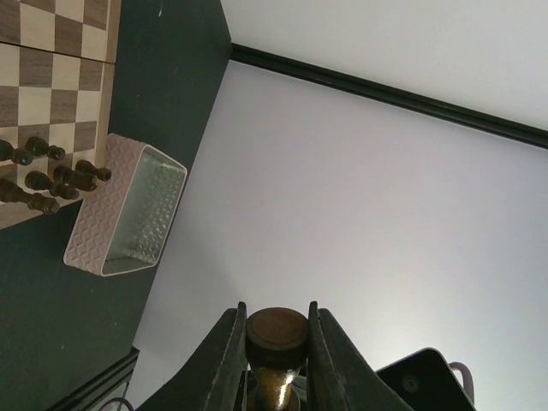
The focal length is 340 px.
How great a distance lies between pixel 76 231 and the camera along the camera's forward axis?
397 mm

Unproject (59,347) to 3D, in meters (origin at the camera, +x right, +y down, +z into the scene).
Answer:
(-0.288, 0.187, 0.443)

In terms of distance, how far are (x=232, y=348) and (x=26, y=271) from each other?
37.7 cm

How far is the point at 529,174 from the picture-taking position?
2.496ft

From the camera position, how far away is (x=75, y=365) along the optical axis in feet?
1.64

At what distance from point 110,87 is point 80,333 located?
1.173 ft

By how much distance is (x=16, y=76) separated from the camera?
243 mm

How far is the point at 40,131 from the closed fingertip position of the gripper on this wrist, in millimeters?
286

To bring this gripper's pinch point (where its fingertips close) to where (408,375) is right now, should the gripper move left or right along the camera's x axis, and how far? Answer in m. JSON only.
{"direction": "right", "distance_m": 0.068}

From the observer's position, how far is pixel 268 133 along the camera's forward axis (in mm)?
791

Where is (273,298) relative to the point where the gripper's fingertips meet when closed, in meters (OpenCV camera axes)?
(-0.005, 0.170, 0.654)

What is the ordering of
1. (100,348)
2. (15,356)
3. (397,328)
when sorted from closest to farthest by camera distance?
1. (15,356)
2. (100,348)
3. (397,328)

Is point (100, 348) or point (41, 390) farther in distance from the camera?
point (100, 348)

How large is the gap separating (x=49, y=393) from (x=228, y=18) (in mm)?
736

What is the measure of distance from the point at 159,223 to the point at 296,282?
1.101 feet

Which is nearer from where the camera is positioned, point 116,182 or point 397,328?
point 116,182

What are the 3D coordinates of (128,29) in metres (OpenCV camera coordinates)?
(-0.170, -0.206, 0.385)

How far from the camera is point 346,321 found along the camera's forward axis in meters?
0.74

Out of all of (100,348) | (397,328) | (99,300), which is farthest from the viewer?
(397,328)

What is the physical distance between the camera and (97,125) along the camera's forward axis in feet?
1.13

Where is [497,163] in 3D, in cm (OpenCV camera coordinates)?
(51.0, -10.2, 76.6)

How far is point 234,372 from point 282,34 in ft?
2.51

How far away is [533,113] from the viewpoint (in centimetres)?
70.5

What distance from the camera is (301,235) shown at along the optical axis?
2.505 ft

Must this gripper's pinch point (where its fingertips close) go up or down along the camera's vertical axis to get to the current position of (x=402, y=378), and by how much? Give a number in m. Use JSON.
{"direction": "down", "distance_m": 0.055}

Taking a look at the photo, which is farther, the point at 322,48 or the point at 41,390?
the point at 322,48

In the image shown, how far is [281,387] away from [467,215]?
0.80 m
